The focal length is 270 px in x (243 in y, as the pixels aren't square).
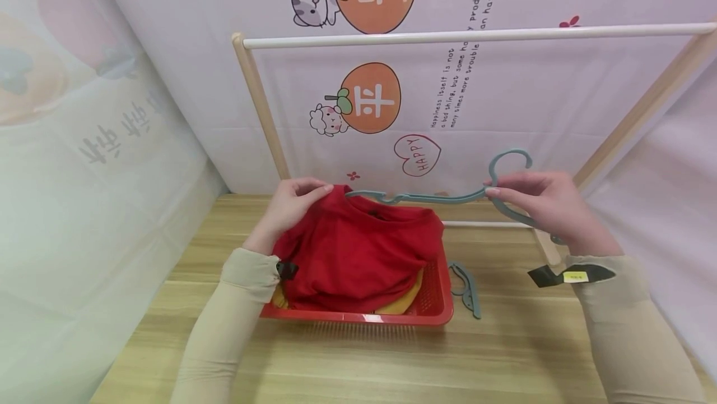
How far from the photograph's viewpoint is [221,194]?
817 millimetres

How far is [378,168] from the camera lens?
68.5cm

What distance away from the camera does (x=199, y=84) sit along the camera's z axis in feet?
1.998

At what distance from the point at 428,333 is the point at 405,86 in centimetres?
52.0

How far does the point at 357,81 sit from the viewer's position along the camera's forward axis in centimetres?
51.6

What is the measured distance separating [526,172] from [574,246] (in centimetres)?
11.8

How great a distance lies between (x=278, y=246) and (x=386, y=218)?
0.229 m

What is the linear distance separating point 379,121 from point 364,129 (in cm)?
4.0

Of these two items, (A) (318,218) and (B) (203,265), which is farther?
(B) (203,265)

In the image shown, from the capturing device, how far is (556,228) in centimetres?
34.4

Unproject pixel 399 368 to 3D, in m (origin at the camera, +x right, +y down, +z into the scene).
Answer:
(0.081, 0.311, 0.448)

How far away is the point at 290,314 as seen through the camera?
455mm

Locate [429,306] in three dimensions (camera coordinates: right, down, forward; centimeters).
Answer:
(14.0, 21.1, 47.9)

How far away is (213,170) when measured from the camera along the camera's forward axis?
2.430 feet

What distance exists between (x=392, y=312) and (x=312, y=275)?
0.536ft

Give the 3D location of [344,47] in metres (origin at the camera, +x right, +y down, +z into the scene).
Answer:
(-0.012, -0.301, 0.470)

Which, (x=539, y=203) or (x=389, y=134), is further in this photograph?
(x=389, y=134)

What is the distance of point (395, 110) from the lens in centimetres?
56.1

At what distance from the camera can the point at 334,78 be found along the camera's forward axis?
1.691ft

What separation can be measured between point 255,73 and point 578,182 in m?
0.614

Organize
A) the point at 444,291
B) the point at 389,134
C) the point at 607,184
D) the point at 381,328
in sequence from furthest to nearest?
1. the point at 607,184
2. the point at 389,134
3. the point at 381,328
4. the point at 444,291

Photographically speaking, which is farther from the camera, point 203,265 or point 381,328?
point 203,265

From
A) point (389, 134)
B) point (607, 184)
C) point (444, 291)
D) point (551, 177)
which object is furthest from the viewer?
point (607, 184)
